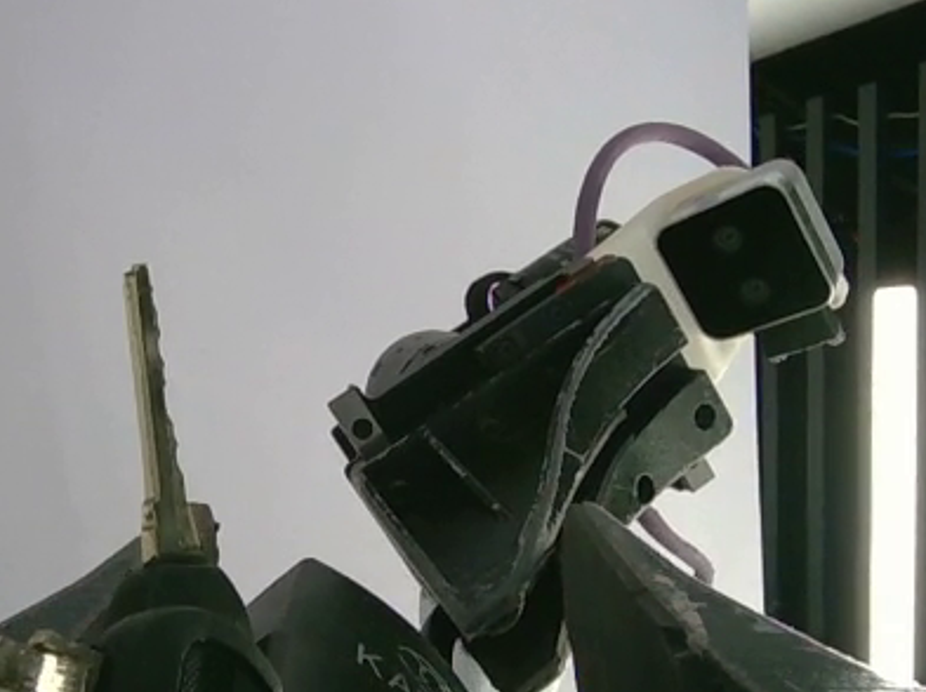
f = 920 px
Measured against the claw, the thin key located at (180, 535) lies left.
